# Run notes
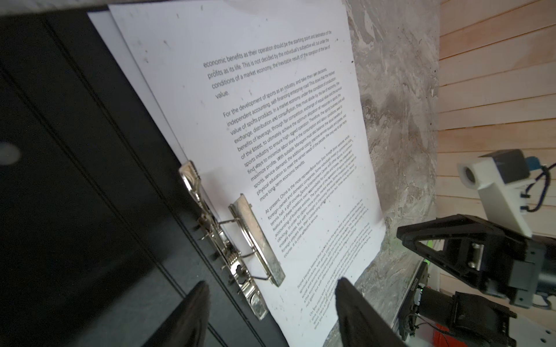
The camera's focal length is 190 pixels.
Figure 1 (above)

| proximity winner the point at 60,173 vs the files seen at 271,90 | The point at 60,173. |
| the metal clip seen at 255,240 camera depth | 13.4 cm. |
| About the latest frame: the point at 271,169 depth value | 15.2 cm. |
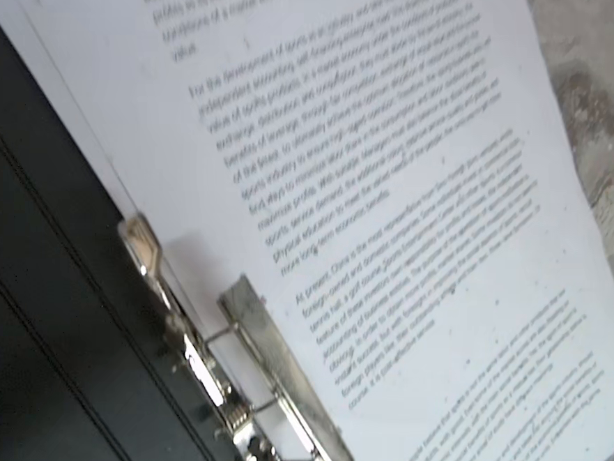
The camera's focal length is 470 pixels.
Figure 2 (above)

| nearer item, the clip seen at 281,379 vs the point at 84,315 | The point at 84,315. |
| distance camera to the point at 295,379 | 15.9 cm. |
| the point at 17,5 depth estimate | 12.8 cm. |
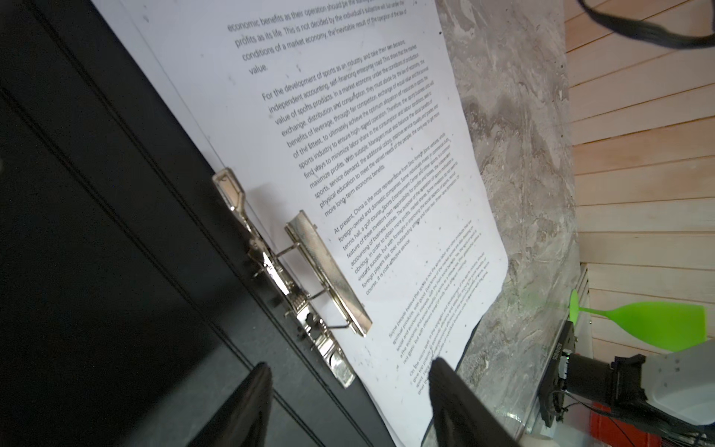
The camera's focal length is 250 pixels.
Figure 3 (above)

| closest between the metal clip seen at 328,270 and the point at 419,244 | The metal clip seen at 328,270. |
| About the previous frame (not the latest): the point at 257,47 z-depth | 16.5 cm. |
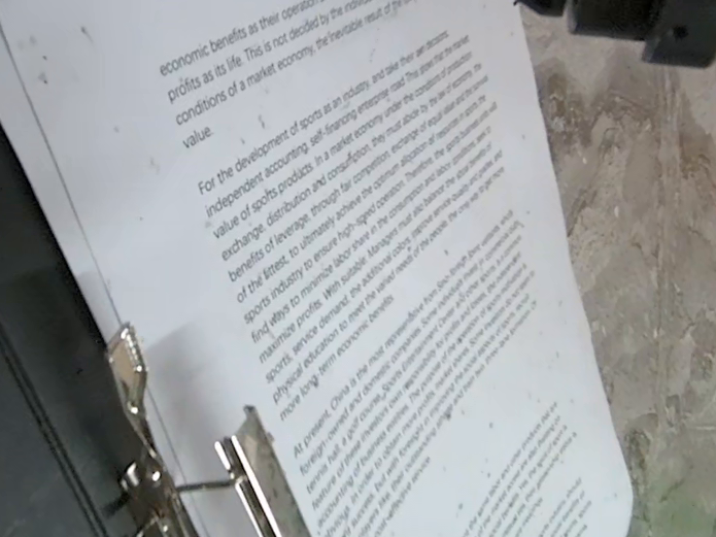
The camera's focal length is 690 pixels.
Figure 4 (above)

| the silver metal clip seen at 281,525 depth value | 16.9 cm. |
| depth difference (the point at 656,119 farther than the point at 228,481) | 27.0 cm. |
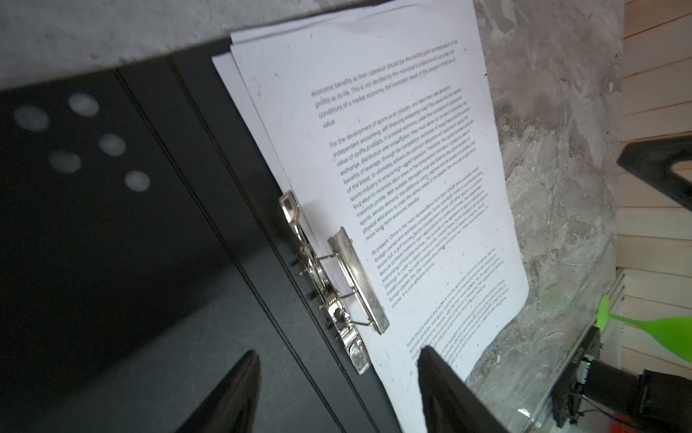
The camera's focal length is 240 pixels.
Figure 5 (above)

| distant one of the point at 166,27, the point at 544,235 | The point at 544,235. |
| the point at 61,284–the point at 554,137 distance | 46.6 cm. |
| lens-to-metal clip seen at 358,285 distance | 13.9 cm. |
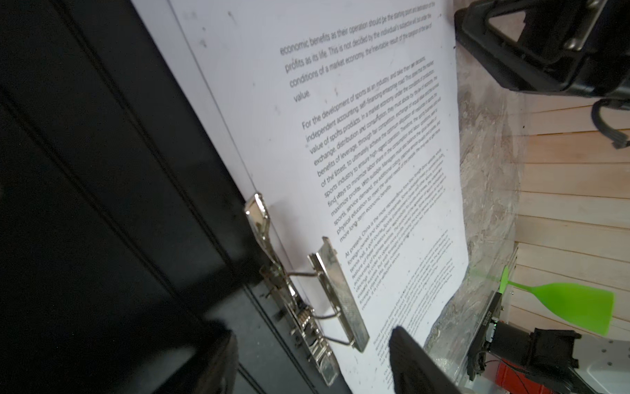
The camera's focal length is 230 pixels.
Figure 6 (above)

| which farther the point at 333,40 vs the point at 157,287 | The point at 333,40. |
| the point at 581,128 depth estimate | 53.2 cm. |
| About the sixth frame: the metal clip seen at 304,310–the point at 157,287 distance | 6.4 cm. |
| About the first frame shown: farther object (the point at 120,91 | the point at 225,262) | The point at 225,262. |
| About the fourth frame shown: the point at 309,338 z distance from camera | 19.3 cm. |
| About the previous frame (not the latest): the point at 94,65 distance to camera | 9.4 cm. |
